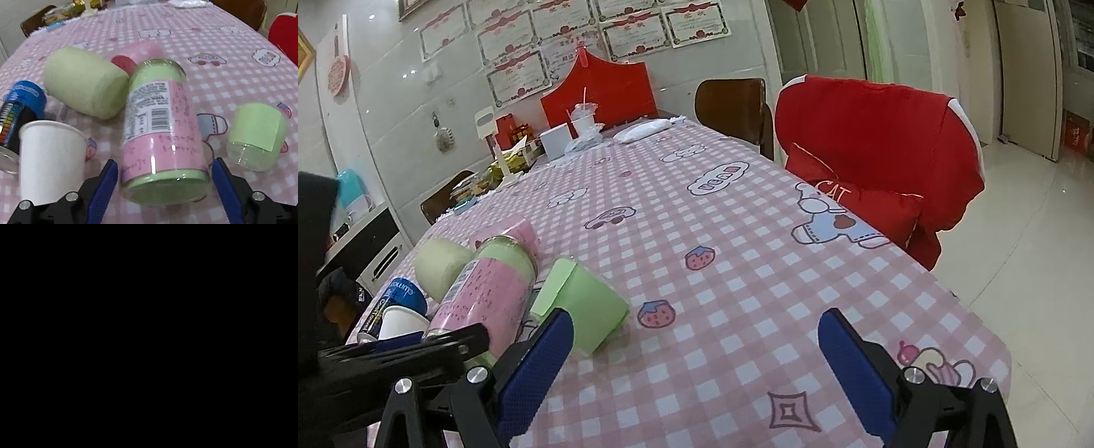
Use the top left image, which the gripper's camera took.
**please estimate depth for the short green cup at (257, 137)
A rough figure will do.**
13 cm.

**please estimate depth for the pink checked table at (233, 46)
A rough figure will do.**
35 cm.

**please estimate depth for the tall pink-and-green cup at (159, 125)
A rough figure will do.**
12 cm.

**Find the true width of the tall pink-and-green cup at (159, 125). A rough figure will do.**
6 cm.

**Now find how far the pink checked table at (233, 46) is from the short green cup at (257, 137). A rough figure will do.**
29 cm.

